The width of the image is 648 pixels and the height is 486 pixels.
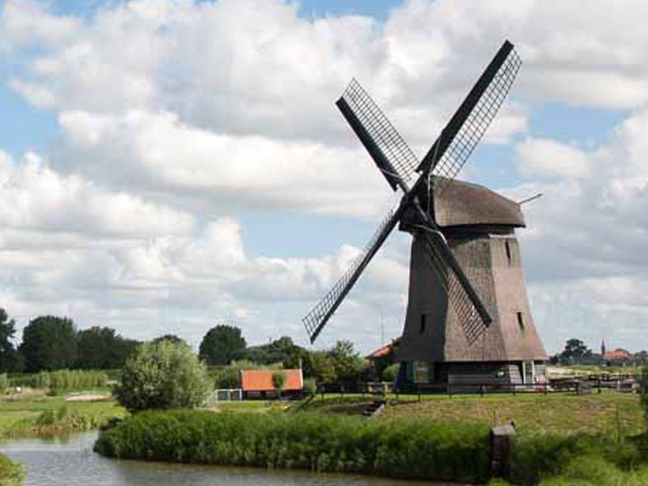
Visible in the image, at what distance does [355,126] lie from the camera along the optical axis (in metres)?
53.5

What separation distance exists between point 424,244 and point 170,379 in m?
12.1

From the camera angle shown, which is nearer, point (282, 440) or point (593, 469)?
point (593, 469)

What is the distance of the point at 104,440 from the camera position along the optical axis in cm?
5044

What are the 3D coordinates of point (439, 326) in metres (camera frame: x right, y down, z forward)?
(4.43, 3.24, 50.10)

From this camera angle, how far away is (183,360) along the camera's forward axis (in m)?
54.1

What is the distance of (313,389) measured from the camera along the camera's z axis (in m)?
75.2

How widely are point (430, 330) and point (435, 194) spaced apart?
5300 mm

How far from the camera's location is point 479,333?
163ft

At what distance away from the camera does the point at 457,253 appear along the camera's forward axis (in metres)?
50.7

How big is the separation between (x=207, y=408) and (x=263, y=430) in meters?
11.9

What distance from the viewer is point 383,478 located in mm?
40905

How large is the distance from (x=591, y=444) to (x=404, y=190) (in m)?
17.5

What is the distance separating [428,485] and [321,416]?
731cm

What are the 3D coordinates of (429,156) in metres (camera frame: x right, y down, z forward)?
(4.11, -3.36, 50.33)

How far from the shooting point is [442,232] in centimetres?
5060

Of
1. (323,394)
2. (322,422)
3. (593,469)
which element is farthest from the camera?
(323,394)

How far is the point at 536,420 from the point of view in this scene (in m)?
43.9

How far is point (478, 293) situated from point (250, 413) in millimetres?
9904

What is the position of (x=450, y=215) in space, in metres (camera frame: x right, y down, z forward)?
(4.91, -1.07, 50.39)

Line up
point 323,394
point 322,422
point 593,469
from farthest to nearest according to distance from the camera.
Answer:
point 323,394 → point 322,422 → point 593,469

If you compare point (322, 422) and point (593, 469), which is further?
point (322, 422)
